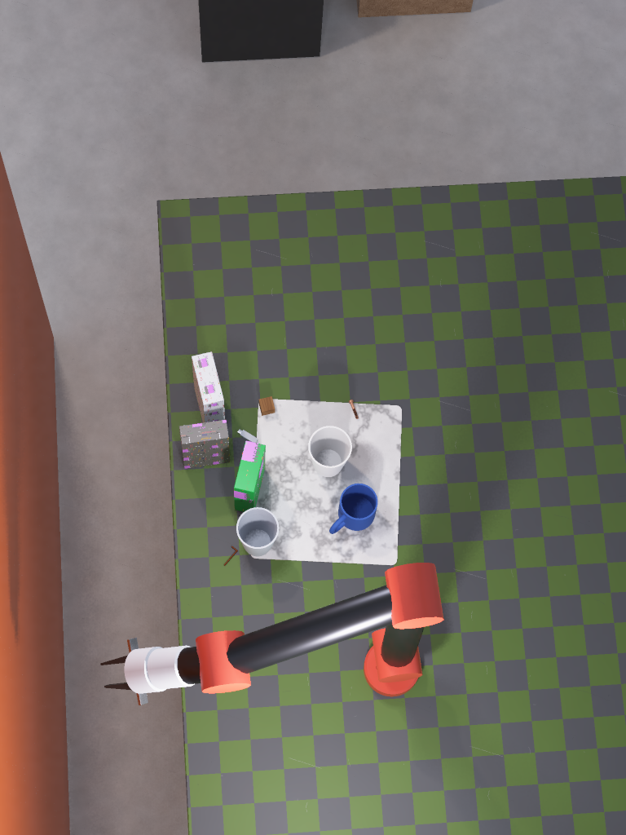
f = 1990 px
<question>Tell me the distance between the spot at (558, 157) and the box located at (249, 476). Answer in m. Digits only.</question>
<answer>1.61</answer>
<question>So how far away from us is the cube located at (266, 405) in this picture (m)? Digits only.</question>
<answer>3.75</answer>
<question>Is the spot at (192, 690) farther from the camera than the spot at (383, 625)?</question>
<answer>Yes.</answer>
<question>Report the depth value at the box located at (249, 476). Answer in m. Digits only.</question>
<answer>3.57</answer>
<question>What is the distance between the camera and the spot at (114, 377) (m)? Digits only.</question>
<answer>4.62</answer>
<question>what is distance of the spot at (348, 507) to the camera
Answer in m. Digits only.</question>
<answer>3.72</answer>
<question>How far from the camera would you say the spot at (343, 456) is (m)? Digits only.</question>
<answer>3.72</answer>
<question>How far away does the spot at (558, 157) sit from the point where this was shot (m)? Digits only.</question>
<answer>4.81</answer>
